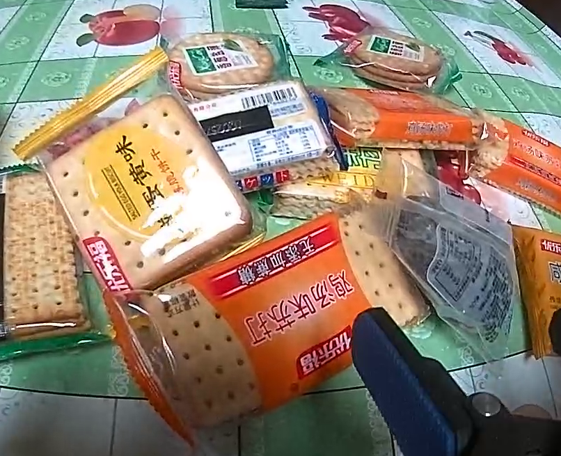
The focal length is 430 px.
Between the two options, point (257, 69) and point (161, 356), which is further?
point (257, 69)

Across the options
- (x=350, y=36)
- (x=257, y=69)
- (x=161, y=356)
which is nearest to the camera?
(x=161, y=356)

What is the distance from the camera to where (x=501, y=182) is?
24.7 centimetres

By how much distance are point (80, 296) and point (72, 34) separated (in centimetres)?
26.4

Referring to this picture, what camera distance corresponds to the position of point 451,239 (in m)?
0.161

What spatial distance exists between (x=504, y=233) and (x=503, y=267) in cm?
1.7

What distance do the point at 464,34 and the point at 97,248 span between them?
1.425ft

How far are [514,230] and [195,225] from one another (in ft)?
0.577

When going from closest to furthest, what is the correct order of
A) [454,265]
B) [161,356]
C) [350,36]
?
[161,356] → [454,265] → [350,36]

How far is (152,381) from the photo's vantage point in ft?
0.427

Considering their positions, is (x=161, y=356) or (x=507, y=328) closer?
(x=161, y=356)

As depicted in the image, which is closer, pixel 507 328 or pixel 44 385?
pixel 44 385

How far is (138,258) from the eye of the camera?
155mm

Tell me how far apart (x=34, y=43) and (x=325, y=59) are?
9.50 inches

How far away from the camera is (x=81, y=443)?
0.130 metres

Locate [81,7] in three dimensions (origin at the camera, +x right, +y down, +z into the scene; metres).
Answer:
(-0.184, -0.215, 0.341)

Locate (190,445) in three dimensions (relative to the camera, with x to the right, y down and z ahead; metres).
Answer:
(-0.028, 0.079, 0.139)

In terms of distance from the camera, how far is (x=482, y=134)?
239 mm

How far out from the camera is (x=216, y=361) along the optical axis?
13.7 cm

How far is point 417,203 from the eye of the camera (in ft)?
0.571

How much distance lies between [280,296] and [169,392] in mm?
51

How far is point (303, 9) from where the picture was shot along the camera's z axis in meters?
0.380

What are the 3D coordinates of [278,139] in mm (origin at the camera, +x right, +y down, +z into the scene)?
(0, -39, 189)
